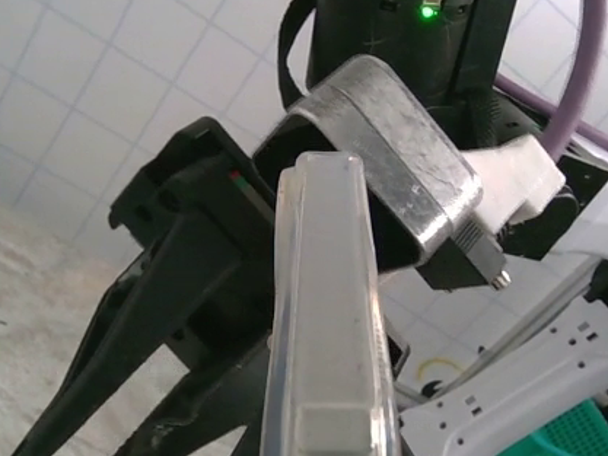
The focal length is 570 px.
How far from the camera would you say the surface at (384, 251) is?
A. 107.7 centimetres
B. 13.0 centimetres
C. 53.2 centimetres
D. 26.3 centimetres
B.
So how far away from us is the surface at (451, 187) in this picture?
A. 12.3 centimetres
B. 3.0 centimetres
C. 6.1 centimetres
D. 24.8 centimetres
A.
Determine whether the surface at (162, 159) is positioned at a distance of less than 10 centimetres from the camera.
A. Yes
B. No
B.
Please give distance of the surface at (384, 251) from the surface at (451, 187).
2.1 centimetres
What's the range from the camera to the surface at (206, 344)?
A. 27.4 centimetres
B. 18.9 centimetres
B.
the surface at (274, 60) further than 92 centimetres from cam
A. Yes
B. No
B.
